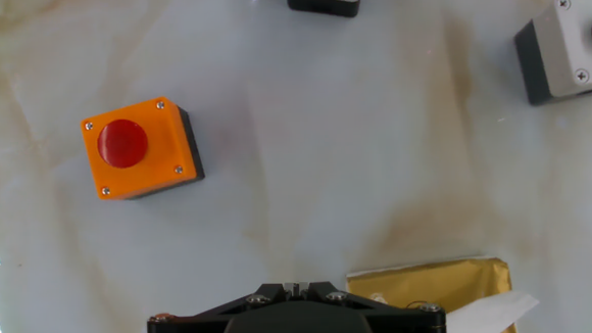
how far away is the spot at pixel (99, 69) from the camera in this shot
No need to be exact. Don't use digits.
Nineteen inches.
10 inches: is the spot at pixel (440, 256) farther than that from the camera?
Yes.
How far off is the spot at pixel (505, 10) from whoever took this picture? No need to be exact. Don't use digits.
Eighteen inches.
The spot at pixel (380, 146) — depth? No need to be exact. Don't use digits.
Eighteen inches.
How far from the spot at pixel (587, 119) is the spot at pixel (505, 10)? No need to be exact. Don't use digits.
Five inches.
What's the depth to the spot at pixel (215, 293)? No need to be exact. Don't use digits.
Eighteen inches.
